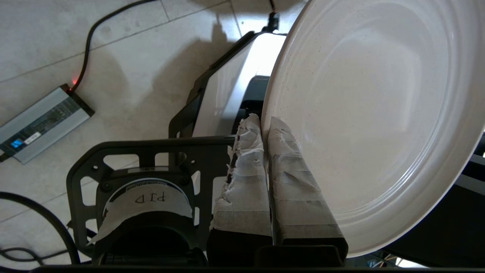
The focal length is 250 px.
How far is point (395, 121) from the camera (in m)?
0.182
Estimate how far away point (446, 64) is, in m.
0.174
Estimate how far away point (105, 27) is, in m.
0.621
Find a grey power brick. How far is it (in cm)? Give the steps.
Position in the image: (41, 123)
Endpoints: (28, 108), (52, 144)
Apparent size = sqrt((52 - 28)**2 + (144 - 108)**2) = 43 px
Actual size ~ 10.2 cm
Distance from the camera = focal length * actual size / apparent size = 250 * 10.2 / 43 = 59.3 cm
